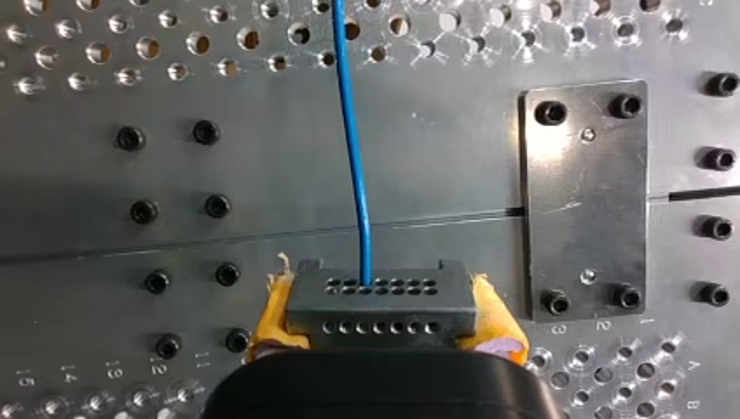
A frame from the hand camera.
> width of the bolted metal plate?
5.1 centimeters wide.
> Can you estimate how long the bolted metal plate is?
I'd say 10.0 centimeters.
